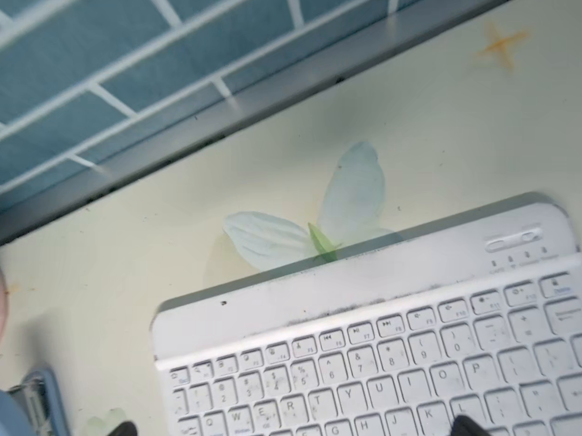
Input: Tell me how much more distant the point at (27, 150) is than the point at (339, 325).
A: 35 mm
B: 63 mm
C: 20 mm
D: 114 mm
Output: A
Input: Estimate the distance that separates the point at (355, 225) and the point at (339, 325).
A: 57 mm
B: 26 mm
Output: A
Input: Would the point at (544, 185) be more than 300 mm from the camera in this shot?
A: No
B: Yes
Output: A
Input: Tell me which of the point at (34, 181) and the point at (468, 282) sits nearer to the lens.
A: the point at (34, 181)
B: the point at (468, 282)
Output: B
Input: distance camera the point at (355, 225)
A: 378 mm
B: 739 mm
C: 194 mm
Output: C
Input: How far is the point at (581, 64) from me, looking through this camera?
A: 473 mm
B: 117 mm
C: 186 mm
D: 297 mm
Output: C
